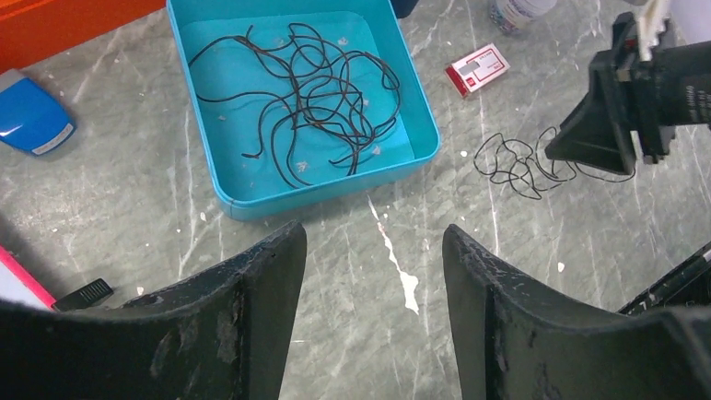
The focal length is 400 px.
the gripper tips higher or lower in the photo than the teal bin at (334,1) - lower
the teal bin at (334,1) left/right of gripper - left
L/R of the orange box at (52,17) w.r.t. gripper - left
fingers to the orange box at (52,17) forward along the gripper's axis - 7.1 inches
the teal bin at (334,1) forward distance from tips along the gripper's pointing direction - 11.7 inches
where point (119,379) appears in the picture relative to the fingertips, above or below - below
